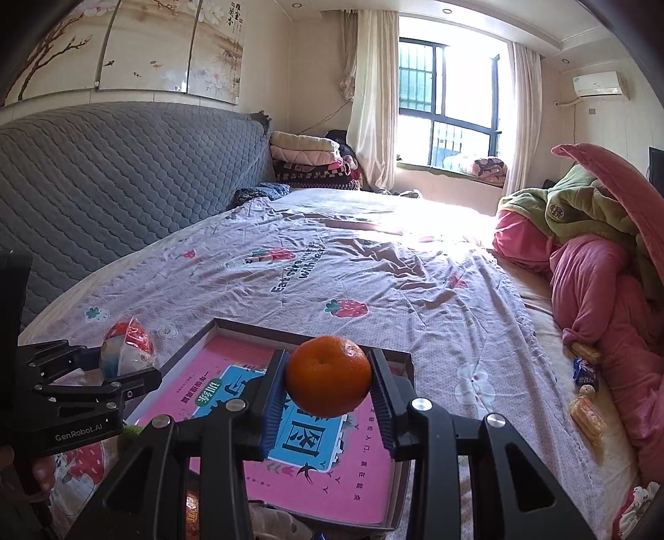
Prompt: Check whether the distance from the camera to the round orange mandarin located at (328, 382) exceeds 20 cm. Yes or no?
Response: no

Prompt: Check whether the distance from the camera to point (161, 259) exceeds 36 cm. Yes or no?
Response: yes

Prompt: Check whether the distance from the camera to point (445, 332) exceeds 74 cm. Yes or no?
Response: no

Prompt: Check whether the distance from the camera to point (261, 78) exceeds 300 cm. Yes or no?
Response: no

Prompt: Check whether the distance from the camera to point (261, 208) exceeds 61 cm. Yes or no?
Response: yes

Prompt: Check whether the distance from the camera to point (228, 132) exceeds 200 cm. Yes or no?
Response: no

